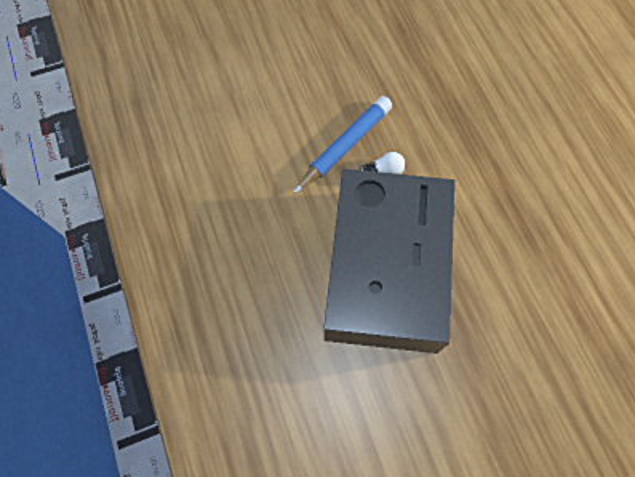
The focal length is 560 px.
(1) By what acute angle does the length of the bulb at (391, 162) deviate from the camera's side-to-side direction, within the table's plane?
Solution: approx. 15 deg
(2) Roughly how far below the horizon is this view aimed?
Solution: approx. 70 deg
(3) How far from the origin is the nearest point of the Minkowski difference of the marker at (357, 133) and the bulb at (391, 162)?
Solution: approx. 1.6 cm
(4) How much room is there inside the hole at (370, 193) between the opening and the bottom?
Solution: approx. 0.6 cm
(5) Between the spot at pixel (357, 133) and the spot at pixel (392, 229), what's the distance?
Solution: approx. 9.8 cm
